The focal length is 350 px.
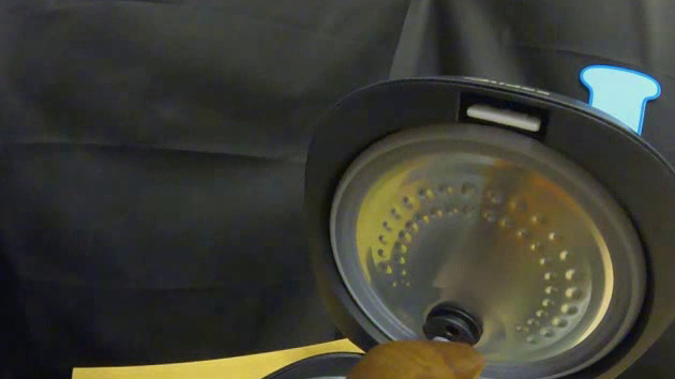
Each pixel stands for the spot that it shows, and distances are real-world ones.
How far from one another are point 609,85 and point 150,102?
1.02 meters

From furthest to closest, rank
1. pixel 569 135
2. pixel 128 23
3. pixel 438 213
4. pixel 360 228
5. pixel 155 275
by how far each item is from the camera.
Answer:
pixel 155 275 > pixel 128 23 > pixel 360 228 > pixel 438 213 > pixel 569 135

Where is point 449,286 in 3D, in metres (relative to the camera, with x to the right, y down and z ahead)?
(0.075, 0.072, 0.215)

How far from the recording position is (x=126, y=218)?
827 mm

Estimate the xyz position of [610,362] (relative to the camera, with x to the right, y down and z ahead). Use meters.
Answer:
(0.157, 0.103, 0.127)

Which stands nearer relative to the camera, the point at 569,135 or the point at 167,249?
the point at 569,135

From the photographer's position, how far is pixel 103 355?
80.1 centimetres

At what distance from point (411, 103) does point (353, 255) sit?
5.64 inches

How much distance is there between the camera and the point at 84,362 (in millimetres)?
749

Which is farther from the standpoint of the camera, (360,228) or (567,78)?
(567,78)

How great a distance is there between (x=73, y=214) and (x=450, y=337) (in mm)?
939

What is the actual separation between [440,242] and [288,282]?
0.83 m

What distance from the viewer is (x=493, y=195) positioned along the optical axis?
0.17 m

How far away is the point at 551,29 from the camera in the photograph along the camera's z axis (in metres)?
0.55

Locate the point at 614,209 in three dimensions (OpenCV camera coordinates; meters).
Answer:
(0.118, 0.003, 0.114)

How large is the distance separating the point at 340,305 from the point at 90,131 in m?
0.83

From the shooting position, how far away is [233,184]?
939 mm

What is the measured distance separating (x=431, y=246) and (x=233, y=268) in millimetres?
913

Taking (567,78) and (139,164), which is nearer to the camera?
(567,78)

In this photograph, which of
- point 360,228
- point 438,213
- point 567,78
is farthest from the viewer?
point 567,78

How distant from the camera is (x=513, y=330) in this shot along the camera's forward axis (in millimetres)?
189

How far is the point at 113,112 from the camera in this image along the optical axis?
0.74m

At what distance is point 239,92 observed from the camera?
0.88 metres
